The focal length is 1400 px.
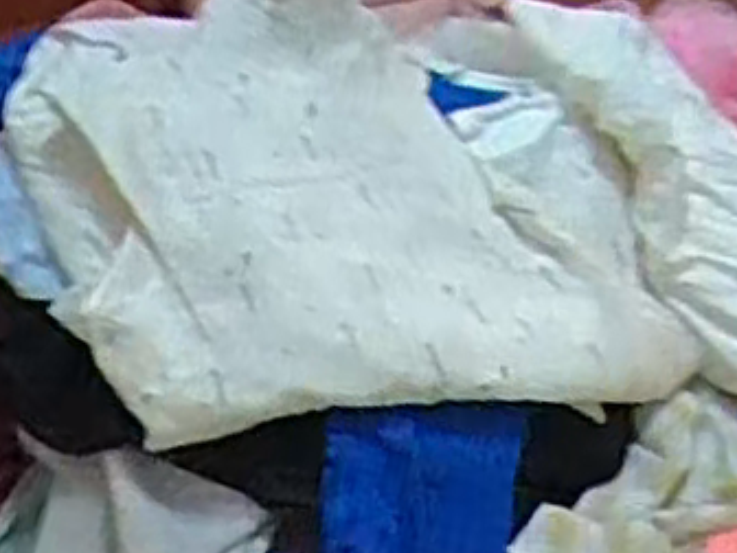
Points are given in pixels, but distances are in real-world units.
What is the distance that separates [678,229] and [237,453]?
452 mm

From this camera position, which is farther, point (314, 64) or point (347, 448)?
point (314, 64)

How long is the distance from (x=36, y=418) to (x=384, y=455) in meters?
0.284

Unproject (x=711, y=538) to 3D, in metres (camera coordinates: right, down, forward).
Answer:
(0.273, 0.209, 1.098)

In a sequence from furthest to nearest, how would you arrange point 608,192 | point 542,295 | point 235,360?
point 608,192 → point 542,295 → point 235,360

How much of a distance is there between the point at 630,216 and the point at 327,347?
352 mm

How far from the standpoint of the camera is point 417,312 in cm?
104.7

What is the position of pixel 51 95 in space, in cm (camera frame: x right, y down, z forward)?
(-25.6, -14.6, 114.4)

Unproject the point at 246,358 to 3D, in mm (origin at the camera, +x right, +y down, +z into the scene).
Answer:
(-87, 59, 1010)

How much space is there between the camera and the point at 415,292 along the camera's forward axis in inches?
41.46

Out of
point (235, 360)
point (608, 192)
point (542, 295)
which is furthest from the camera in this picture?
point (608, 192)

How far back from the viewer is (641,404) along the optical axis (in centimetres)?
114.0

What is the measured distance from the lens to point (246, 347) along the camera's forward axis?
1.011 metres

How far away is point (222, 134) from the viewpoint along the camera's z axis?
108.7cm

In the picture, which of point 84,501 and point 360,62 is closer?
point 84,501

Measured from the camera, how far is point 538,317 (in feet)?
3.581

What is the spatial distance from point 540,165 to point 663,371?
208 millimetres

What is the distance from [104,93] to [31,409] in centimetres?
25.5

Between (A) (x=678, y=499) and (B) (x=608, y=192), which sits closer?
(A) (x=678, y=499)

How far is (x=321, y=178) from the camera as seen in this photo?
3.543 ft

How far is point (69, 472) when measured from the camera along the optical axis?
1.042m

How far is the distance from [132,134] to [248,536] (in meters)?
0.316

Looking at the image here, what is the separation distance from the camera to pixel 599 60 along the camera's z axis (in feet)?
4.128
